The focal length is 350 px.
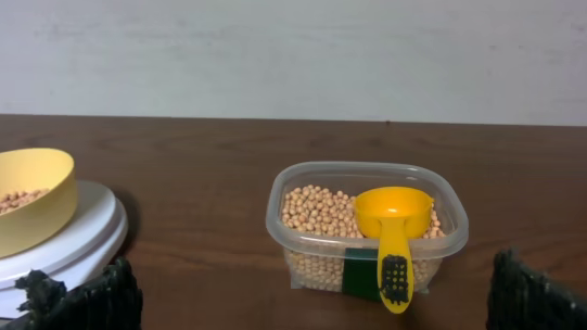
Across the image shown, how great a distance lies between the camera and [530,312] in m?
0.071

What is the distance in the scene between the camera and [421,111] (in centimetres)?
59.9

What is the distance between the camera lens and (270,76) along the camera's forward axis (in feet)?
1.940

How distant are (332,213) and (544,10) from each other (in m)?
0.474

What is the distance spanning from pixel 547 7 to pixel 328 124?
370 millimetres

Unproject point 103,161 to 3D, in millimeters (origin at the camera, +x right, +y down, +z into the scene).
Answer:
(-275, -5, 519)

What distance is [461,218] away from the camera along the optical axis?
267 mm

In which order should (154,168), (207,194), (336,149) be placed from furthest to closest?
(336,149) → (154,168) → (207,194)

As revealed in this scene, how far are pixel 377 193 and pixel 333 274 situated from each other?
0.287ft

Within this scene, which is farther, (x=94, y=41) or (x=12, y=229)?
(x=94, y=41)

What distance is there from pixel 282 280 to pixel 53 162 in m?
0.253

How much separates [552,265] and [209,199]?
364 mm

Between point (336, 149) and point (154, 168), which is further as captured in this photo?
point (336, 149)

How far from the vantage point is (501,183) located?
43.5 centimetres

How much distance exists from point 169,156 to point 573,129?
0.656 metres

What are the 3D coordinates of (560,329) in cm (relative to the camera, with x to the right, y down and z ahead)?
(5.0, 3.1, 6.3)

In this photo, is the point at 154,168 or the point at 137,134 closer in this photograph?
the point at 154,168

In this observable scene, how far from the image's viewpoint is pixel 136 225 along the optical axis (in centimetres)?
38.9

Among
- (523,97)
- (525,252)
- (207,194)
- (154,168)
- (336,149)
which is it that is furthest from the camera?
(523,97)

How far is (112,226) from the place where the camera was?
0.338 m

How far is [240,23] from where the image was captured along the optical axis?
1.814 feet

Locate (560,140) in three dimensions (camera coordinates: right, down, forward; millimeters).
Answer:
(421, -39, 535)

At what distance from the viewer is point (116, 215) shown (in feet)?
1.152
